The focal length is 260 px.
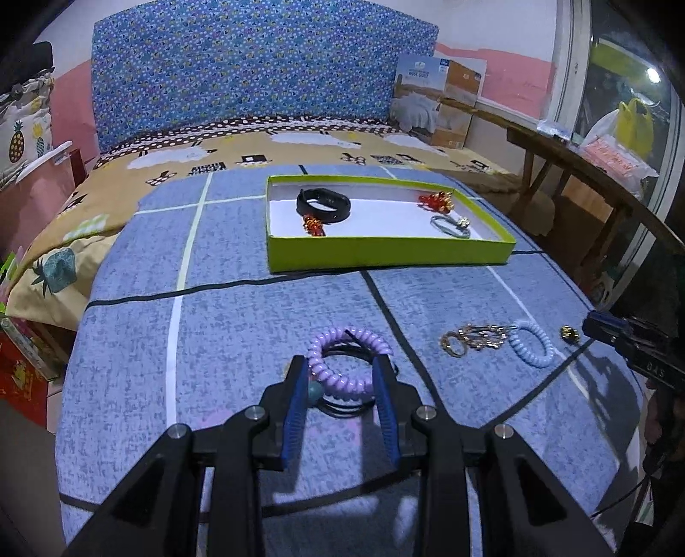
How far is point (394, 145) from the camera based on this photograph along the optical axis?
3.222 ft

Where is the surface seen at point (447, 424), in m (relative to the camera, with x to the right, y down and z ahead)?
(0.033, 0.040, 0.070)

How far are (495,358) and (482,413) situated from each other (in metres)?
0.054

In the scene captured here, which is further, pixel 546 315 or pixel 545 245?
pixel 545 245

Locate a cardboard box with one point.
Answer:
(436, 102)

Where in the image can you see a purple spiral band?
(348,357)

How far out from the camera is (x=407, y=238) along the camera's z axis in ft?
0.720

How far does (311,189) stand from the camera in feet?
1.002

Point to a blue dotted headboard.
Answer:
(256, 72)

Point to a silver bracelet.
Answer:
(450, 225)

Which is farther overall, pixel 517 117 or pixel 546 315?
pixel 517 117

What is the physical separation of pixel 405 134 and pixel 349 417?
1.492 metres

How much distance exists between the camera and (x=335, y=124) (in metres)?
1.157

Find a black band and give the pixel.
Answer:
(323, 205)

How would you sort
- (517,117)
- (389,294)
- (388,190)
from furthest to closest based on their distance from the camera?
(517,117) > (388,190) > (389,294)

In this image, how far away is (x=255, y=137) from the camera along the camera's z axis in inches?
33.67

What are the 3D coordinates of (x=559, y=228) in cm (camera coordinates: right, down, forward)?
(108.3, -32.3, 92.4)

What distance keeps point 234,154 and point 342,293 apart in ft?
2.315

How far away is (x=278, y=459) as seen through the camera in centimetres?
6.2

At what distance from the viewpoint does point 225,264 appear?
217 mm

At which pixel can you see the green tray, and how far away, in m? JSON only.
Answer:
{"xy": [385, 253], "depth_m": 0.225}

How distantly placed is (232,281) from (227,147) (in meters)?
0.789

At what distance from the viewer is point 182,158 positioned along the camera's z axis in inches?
25.42
